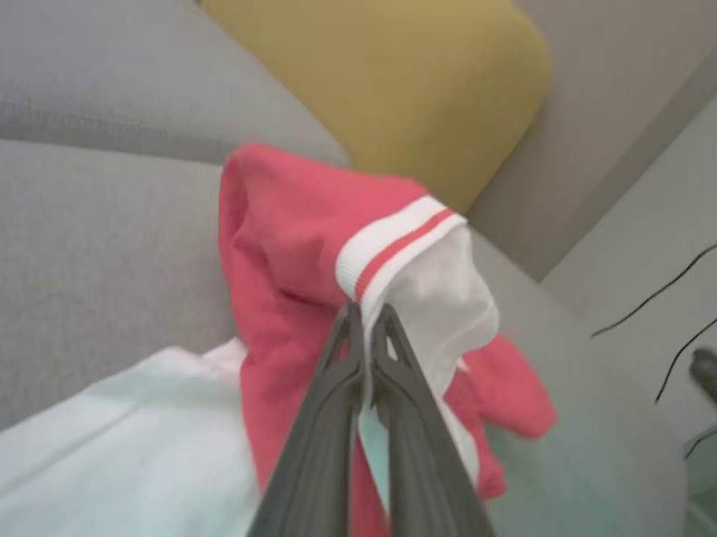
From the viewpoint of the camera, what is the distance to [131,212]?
0.215 meters

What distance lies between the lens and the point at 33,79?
1.164 ft

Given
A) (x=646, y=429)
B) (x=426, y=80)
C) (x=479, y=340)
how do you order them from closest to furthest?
1. (x=479, y=340)
2. (x=646, y=429)
3. (x=426, y=80)

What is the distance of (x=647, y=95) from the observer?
63.8 centimetres

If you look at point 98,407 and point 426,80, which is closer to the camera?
point 98,407

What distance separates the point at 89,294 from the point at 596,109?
853 mm

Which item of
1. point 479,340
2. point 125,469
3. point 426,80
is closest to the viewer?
point 125,469

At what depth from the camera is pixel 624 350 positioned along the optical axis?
2.831ft

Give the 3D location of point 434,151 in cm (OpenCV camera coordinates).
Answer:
(13.6, -21.0, 65.9)

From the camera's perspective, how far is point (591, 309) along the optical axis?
91.7cm

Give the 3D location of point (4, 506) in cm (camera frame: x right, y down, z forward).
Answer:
(-9.9, 6.6, 9.4)

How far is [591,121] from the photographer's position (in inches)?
27.71

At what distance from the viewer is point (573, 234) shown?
0.848m

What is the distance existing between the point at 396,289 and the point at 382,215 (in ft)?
0.103

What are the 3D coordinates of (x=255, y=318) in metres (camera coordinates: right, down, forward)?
(-0.044, 0.022, 0.157)

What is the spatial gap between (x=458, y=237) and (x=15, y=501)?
0.517ft

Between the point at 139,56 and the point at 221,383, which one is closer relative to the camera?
the point at 221,383

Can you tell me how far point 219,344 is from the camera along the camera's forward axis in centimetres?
16.8

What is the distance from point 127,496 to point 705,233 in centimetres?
106.5

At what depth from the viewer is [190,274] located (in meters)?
0.195

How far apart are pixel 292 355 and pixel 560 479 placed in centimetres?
20.3

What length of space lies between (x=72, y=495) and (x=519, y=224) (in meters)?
0.847

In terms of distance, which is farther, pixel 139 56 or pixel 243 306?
pixel 139 56
